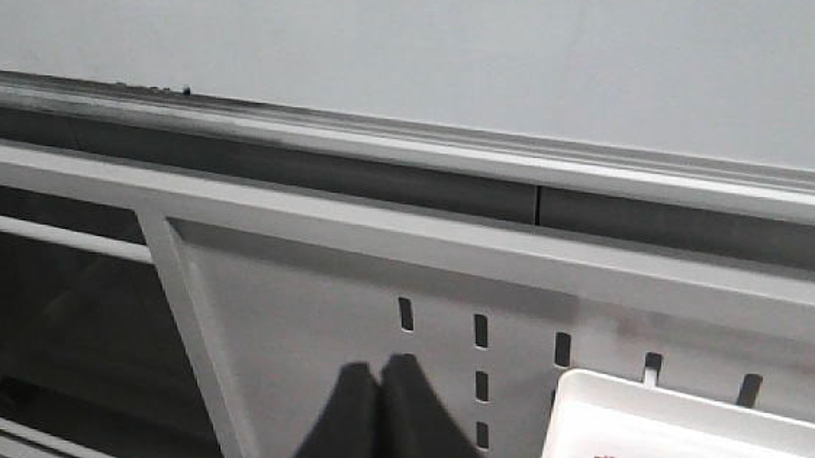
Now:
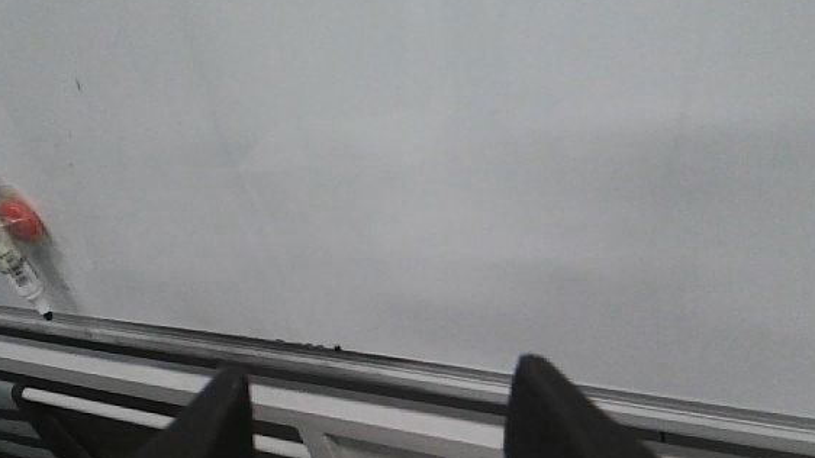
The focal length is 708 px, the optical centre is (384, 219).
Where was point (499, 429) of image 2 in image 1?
[361, 207]
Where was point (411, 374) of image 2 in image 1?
[269, 123]
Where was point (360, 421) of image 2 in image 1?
[208, 196]
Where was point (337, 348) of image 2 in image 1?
[186, 92]
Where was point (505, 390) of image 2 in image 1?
[371, 139]
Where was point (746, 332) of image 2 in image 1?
[640, 37]
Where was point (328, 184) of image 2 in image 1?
out of view
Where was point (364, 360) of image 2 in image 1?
[217, 106]
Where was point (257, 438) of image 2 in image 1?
[90, 238]
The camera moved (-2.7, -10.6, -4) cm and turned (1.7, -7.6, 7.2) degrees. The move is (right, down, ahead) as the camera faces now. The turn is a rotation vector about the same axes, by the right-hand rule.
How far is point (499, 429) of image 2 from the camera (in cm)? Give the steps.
Same point in image 1: (361, 207)
Lens distortion: small
Without the rotation = (361, 207) rotated by (-1.7, 7.6, -7.2) degrees = (455, 225)
Disparity in y = 225 - 429 = -204 px
Pixels from centre = 225 - 219 = 6 px
Depth = (focal length × move down - pixels from centre × move ahead) / disparity = (708 × (-10.6) - 6 × (-4)) / (-204) = (-7504.8 - (-24)) / (-204) = -7480.8 / (-204) = 36.7 cm
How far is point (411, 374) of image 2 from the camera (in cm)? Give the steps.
Same point in image 1: (269, 123)
Lens distortion: small
Without the rotation = (269, 123) rotated by (-1.7, 7.6, -7.2) degrees = (354, 154)
Disparity in y = 154 - 374 = -220 px
Pixels from centre = 154 - 219 = -65 px
Depth = (focal length × move down - pixels from centre × move ahead) / disparity = (708 × (-10.6) - (-65) × (-4)) / (-220) = (-7504.8 - 260) / (-220) = -7764.8 / (-220) = 35.3 cm
